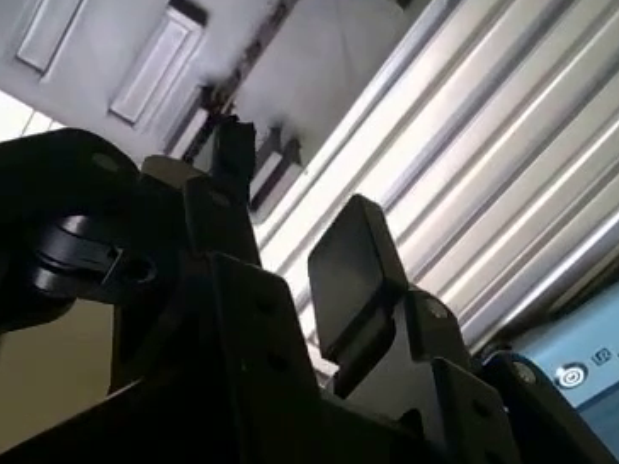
Along the viewing direction, how far away is the spot at (x=255, y=33)? No need to be exact. Reply in plain English. Somewhere near 0.28 m.
Estimate depth: the spot at (x=451, y=424). No need to be exact. Reply in plain English. It's roughly 0.09 m from the lens.
I need to know which of the spot at (x=522, y=233) and the spot at (x=522, y=362) is farther from the camera. Reply in plain English. It's the spot at (x=522, y=233).
In this photo, does the spot at (x=283, y=104) lie less than 0.2 m from the point the shot was taken from? (Y/N) N
Work out how far the spot at (x=471, y=133) is from the camera's viewpoint. No need to be exact. Reply in plain English. 0.32 m.
Estimate depth: the spot at (x=575, y=126). No need to be exact. Reply in plain English. Looks like 0.32 m.
What's the length of the vector from the spot at (x=283, y=104) to the spot at (x=451, y=424)? No need to be exact. Reply in plain English. My estimate is 0.22 m.
Distance of the spot at (x=522, y=362) relative to the spot at (x=255, y=33)? No need to be exact. Reply in plain English. About 0.20 m, straight-line.
